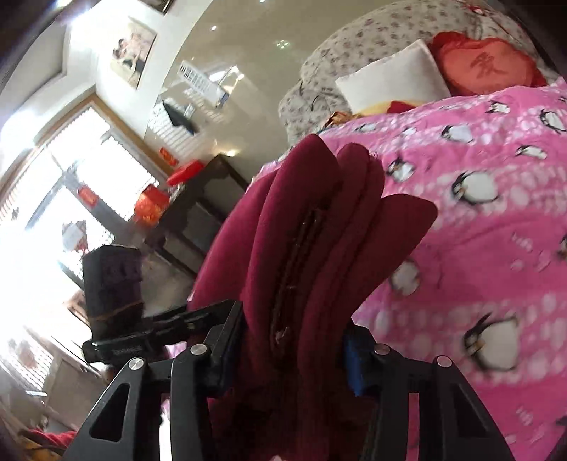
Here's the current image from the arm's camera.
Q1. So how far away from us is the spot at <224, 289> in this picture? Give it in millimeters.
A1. About 151 mm.

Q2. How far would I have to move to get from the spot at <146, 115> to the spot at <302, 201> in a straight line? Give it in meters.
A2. About 2.593 m.

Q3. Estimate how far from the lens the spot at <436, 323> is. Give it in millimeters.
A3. About 139 mm.

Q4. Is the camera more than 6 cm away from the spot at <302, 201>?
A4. Yes.

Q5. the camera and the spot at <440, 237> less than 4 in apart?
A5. No.

